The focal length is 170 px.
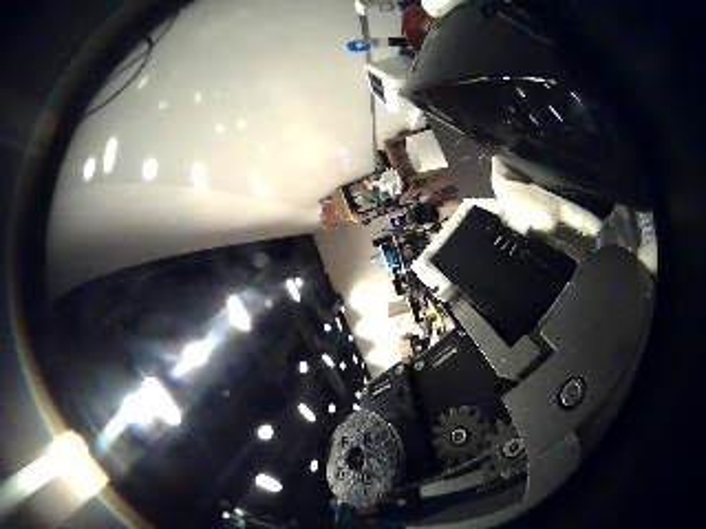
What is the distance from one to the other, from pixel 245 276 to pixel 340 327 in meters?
3.830

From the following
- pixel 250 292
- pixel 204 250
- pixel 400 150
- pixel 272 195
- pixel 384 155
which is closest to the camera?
pixel 400 150

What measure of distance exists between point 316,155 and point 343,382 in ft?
19.962

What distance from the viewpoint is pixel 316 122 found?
84.5 cm

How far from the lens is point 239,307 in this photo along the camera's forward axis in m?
2.920

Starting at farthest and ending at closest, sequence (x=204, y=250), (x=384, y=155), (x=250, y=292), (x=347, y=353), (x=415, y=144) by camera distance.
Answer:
(x=347, y=353) > (x=250, y=292) > (x=204, y=250) > (x=384, y=155) > (x=415, y=144)

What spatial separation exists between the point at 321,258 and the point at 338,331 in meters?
2.863

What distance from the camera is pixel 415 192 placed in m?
1.377

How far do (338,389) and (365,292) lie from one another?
3.472 metres

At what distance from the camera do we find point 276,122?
0.717 meters

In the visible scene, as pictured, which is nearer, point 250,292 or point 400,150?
point 400,150

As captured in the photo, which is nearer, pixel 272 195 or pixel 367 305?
pixel 272 195

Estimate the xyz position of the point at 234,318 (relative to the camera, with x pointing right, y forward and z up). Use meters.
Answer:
(-2.270, 2.751, -1.118)

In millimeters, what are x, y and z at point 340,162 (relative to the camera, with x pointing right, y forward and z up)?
(-104, 1533, 1007)

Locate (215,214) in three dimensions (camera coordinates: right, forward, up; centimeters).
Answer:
(-157.3, 155.0, 54.0)

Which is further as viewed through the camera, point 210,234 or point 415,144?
point 210,234

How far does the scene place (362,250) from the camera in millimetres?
5972

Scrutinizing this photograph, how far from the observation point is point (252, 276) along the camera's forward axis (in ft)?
11.606

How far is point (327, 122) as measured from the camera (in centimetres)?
87.8

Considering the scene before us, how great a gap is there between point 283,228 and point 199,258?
1959mm

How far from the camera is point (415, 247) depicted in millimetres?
4242

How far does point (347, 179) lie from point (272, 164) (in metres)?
1.160

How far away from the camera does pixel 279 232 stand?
399.7 cm
